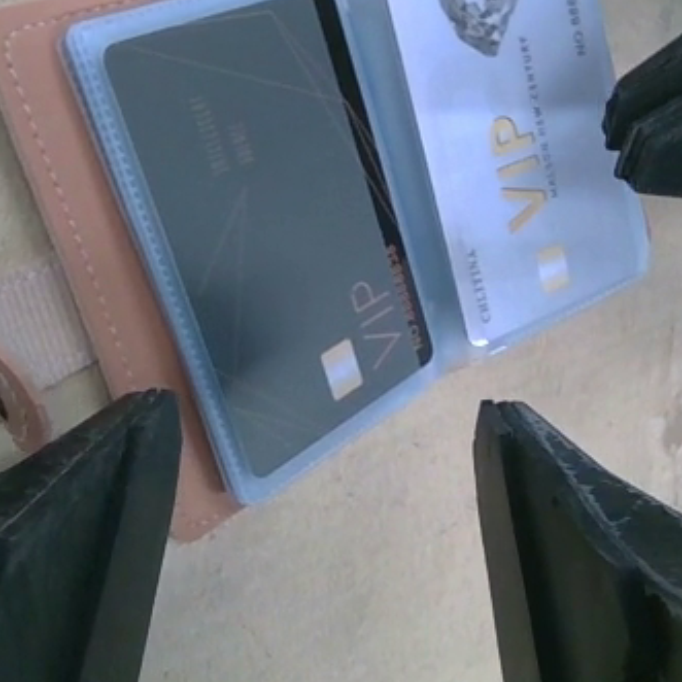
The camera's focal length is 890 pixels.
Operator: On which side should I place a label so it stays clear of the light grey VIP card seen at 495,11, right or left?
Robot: left
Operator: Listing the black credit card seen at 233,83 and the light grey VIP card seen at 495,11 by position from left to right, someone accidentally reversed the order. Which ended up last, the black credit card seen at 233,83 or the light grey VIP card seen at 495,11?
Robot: the black credit card
